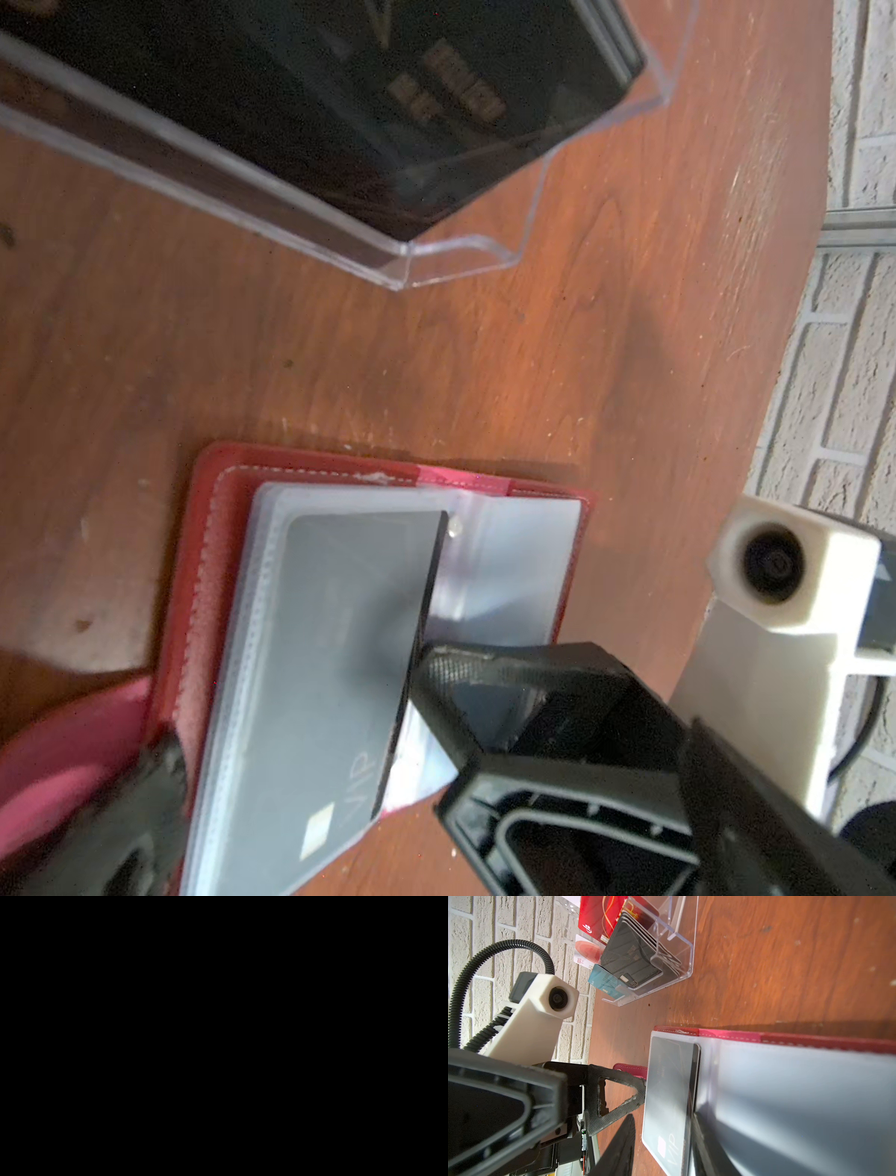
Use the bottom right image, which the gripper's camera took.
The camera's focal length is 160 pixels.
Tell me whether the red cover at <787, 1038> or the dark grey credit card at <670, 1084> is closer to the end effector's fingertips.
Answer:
the dark grey credit card
